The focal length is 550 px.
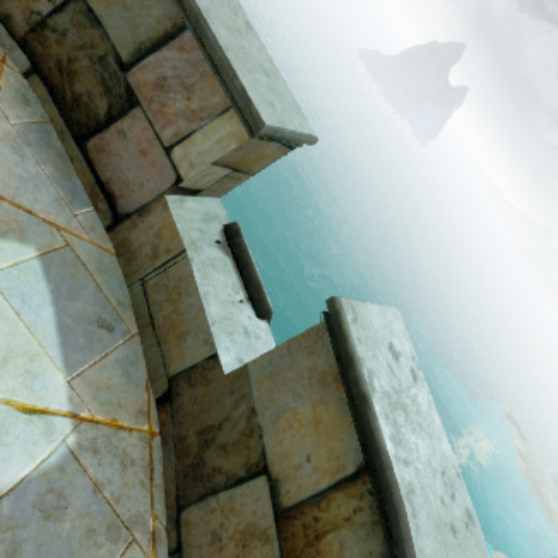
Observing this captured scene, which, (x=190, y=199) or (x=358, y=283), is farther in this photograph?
(x=358, y=283)

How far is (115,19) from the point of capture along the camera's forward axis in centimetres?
382

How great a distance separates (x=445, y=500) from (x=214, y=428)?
4.46 ft

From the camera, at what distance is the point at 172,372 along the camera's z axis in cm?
369

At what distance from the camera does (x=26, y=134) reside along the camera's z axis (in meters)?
3.91

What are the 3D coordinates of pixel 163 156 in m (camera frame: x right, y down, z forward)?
(-0.77, -0.86, 3.85)

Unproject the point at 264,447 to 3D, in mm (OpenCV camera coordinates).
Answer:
(-55, 888, 3113)

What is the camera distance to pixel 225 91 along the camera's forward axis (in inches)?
141

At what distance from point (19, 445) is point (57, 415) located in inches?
10.2

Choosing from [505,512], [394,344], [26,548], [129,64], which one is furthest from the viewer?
[505,512]

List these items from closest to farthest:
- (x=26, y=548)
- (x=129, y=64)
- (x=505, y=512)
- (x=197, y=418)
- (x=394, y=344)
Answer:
(x=26, y=548) < (x=394, y=344) < (x=197, y=418) < (x=129, y=64) < (x=505, y=512)

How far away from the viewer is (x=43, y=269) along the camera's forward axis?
11.5 ft

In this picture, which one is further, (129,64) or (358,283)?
(358,283)

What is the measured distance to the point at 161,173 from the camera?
12.7 ft

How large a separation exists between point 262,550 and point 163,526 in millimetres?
701

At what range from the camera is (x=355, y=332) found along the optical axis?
2.99 meters

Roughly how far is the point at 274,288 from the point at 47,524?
52.5 m

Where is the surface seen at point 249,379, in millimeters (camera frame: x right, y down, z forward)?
(-152, 565, 3346)

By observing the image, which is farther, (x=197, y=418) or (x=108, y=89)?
(x=108, y=89)

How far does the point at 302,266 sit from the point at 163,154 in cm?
6855

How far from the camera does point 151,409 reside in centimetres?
367

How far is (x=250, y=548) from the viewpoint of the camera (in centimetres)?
295

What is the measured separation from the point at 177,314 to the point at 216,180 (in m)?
1.00
